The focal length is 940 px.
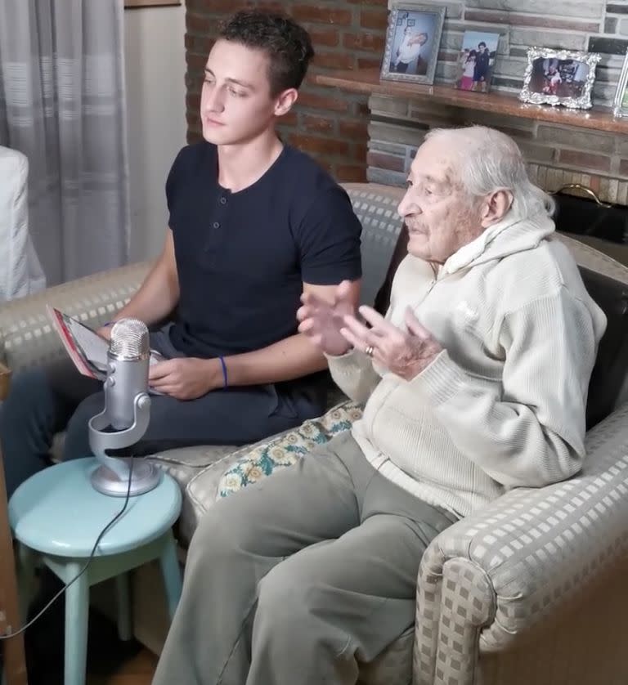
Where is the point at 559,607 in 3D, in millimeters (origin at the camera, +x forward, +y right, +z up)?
(1298, 338, -366)

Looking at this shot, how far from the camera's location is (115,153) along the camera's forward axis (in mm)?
3010

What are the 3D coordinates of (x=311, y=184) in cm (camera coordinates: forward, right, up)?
(181, 0, 30)

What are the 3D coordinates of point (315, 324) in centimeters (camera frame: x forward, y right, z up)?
(156, 0, 3)

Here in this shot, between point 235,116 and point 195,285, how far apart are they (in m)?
0.36

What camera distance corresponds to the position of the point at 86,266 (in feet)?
10.2

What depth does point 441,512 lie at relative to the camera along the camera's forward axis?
1491mm

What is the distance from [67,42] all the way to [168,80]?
76 centimetres

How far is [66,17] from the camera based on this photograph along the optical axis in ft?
9.18

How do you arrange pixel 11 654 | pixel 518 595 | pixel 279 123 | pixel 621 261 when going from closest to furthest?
pixel 518 595 → pixel 11 654 → pixel 621 261 → pixel 279 123

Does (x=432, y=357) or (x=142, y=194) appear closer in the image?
(x=432, y=357)

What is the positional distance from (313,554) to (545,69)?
1629mm

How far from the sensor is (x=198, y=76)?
3.57 meters

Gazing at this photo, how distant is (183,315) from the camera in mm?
2004

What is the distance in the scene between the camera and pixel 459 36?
2711 mm

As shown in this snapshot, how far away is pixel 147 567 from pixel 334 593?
55 centimetres

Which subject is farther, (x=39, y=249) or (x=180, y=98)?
(x=180, y=98)

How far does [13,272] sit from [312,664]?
123cm

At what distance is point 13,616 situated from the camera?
1.58 meters

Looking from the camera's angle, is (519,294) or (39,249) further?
(39,249)

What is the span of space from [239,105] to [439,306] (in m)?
0.59

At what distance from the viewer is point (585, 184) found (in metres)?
2.55

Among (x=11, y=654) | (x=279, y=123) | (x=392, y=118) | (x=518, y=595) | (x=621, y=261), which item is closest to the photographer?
(x=518, y=595)
